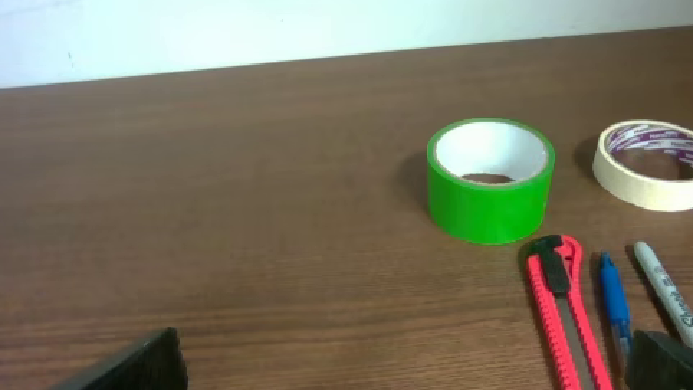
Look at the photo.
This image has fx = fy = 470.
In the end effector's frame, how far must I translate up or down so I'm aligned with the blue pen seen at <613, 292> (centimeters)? down 10.4 centimeters
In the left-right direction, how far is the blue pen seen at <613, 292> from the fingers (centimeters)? right 12.0 centimeters
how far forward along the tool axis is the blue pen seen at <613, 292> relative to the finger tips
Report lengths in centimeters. 15.3 centimeters
